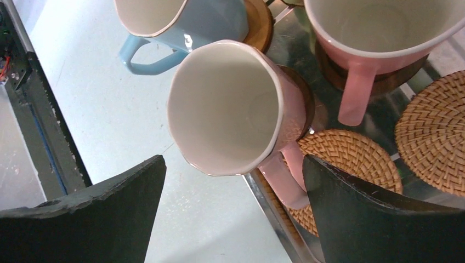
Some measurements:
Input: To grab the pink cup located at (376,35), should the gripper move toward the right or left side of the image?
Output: right
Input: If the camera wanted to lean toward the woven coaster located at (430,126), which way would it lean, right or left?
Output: right
